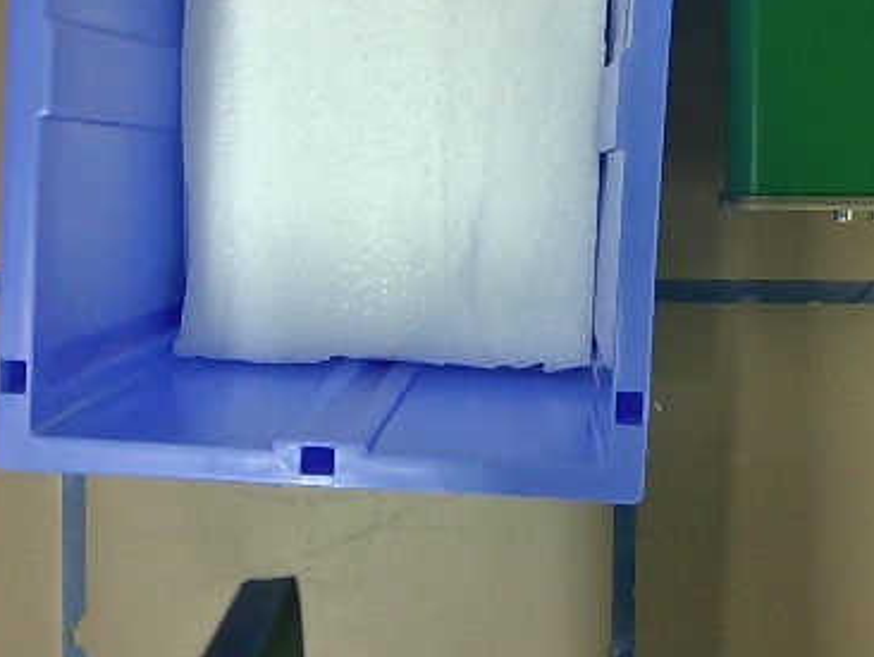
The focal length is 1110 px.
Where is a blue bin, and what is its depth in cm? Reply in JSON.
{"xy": [96, 393], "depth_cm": 37.9}
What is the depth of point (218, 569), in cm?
48.3
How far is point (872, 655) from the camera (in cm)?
48.5
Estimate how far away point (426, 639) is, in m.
0.48
